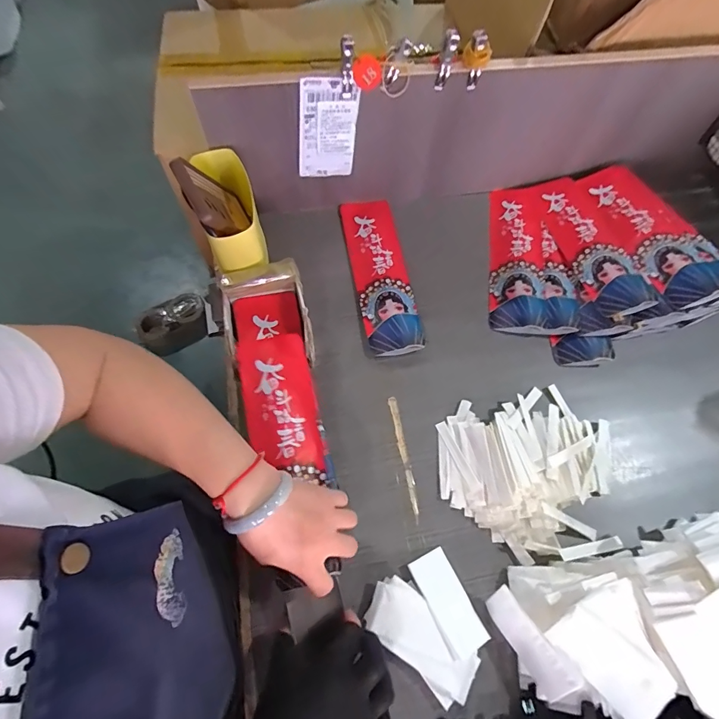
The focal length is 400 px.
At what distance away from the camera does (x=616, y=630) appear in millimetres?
362

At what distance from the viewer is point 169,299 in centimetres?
128.0

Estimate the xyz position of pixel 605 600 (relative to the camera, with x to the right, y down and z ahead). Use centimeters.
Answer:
(22.7, 22.3, 37.0)

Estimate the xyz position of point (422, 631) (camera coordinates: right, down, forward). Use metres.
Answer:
(0.064, 0.276, 0.405)

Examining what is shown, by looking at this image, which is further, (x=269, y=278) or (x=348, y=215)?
(x=348, y=215)

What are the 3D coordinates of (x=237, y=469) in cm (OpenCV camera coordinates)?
(-10.3, 9.3, 33.8)

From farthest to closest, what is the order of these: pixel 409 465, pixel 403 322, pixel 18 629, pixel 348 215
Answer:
pixel 348 215
pixel 403 322
pixel 409 465
pixel 18 629

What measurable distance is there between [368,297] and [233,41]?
0.570 metres

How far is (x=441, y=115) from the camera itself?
1.767 feet

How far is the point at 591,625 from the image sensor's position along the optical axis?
366 mm

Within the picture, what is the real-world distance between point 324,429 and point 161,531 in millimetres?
221

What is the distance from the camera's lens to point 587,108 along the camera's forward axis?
1.803 ft

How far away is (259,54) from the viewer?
25.60 inches

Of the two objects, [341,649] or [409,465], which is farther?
[409,465]

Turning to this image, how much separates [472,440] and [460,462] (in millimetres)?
30

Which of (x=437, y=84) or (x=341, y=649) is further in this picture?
(x=437, y=84)

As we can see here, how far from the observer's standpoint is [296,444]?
45.1 cm

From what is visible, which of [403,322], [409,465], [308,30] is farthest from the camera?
[308,30]

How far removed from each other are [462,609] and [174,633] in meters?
0.286

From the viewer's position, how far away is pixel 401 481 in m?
0.482

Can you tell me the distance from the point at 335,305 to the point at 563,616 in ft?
1.436

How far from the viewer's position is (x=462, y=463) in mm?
485

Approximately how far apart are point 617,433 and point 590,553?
0.564 ft
